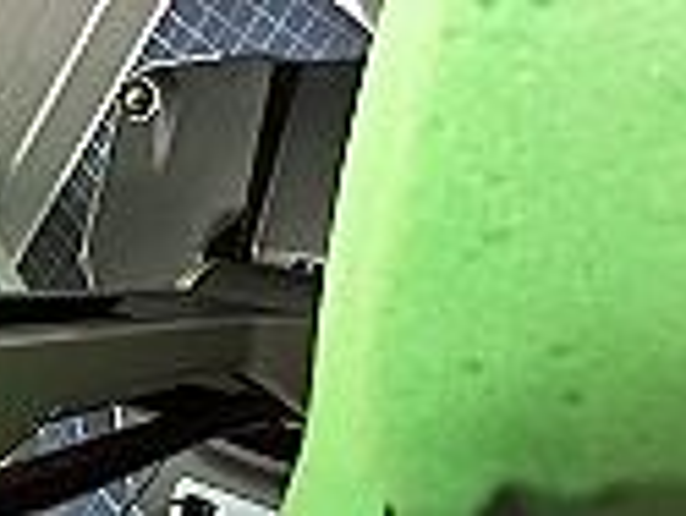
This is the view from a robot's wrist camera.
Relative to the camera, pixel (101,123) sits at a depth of 105.0 centimeters.
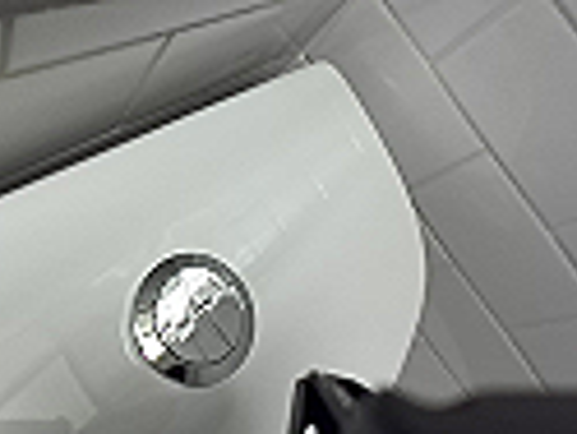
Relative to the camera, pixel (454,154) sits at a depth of 34.7 centimeters.
